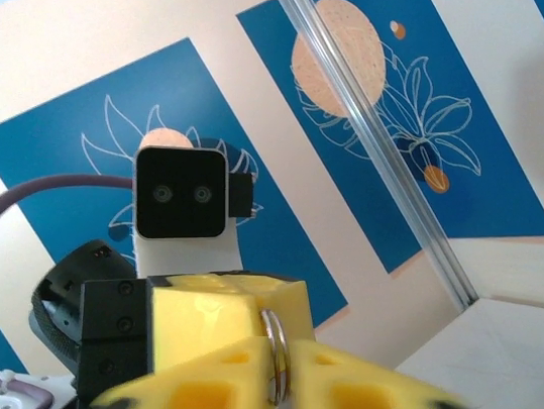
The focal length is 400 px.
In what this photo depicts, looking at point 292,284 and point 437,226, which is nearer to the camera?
point 292,284

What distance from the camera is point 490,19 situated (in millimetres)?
509

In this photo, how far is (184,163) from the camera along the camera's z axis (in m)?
0.18

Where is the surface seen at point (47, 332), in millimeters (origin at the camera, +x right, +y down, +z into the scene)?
(-139, 80, 244)

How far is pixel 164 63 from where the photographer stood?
0.76m

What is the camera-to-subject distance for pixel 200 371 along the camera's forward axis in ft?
0.24

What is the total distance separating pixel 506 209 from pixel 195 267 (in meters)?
0.62

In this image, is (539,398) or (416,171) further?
(416,171)

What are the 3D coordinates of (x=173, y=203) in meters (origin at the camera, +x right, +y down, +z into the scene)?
(-0.045, 0.000, 0.180)

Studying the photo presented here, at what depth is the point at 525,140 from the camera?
0.55 meters

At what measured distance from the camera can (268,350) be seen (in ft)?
0.29

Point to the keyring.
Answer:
(277, 363)

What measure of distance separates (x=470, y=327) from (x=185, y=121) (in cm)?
65.7

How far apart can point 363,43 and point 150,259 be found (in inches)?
26.98

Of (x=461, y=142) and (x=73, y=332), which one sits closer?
(x=73, y=332)

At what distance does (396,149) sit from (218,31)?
428 millimetres

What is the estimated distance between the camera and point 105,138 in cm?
71.9

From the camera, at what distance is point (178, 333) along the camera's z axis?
0.11 metres
